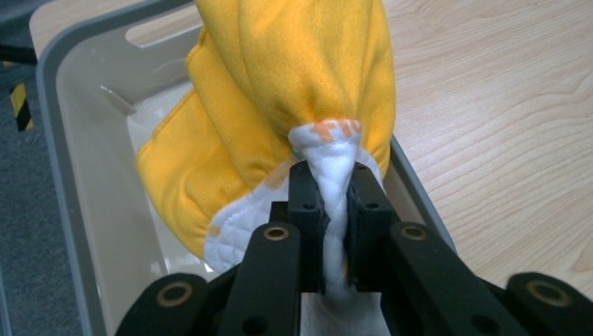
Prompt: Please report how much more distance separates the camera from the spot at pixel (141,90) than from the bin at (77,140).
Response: 70mm

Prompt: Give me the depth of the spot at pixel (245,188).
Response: 139mm

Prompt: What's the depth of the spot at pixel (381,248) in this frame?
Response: 78mm

